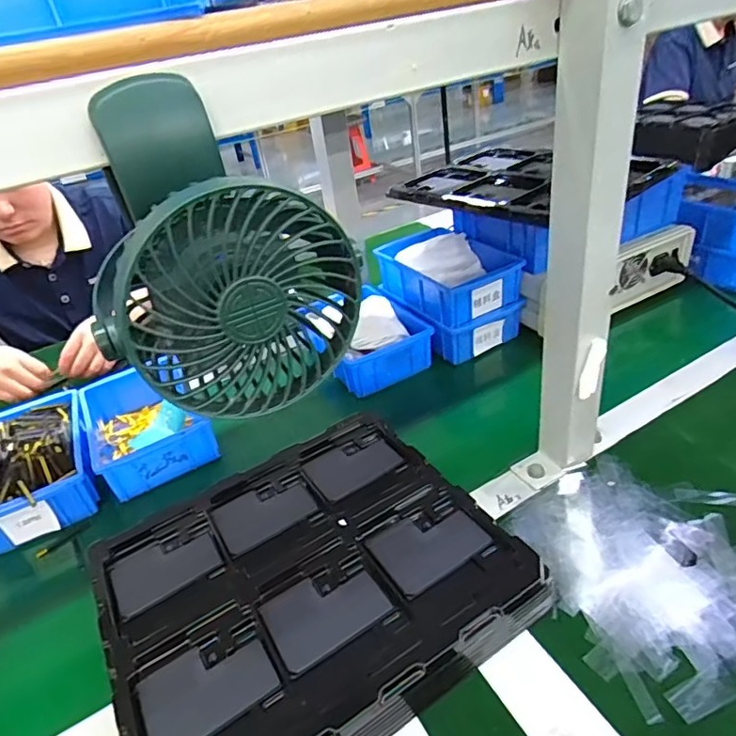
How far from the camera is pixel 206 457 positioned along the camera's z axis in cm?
64.6

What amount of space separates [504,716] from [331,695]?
0.417 ft

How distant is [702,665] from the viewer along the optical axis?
402 mm

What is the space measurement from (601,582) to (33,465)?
59.6 cm

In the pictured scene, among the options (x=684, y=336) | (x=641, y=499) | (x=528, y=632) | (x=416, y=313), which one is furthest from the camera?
(x=684, y=336)

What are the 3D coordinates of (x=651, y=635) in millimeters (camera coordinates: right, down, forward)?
(224, 211, 422)

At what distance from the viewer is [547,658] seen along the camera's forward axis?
0.413 metres

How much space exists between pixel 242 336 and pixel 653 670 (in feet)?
1.291

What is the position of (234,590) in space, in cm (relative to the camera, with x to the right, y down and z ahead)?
(-11.2, 18.7, 44.8)

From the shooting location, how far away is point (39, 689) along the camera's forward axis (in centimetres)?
57.3

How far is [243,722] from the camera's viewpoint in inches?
14.41

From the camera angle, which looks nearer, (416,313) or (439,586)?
(439,586)

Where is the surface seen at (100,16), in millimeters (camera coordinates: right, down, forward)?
(-130, -170, 257)

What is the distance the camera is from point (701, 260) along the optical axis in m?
0.917

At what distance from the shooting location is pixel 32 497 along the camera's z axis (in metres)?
0.554

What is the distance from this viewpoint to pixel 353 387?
72.7cm

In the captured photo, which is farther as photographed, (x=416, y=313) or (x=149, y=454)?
(x=416, y=313)

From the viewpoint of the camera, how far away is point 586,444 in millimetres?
568

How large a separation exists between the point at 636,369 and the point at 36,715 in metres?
1.048

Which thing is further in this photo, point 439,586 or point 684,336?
point 684,336

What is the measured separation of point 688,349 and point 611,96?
0.690 meters

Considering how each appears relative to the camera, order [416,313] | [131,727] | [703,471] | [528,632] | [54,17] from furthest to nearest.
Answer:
[416,313] → [703,471] → [528,632] → [131,727] → [54,17]

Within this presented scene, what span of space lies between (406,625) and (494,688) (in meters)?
0.082
